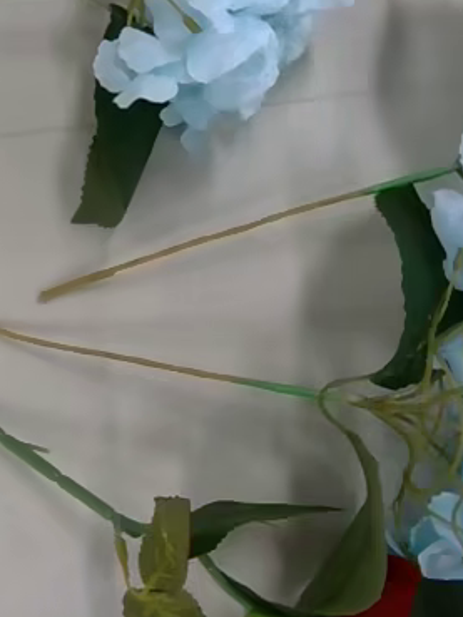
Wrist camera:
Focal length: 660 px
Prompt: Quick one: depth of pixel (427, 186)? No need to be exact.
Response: Approximately 33 centimeters

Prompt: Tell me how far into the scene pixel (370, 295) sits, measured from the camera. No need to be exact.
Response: Approximately 32 centimeters

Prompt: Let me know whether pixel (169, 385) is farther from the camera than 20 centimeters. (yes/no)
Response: Yes

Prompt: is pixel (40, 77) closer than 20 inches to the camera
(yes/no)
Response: Yes

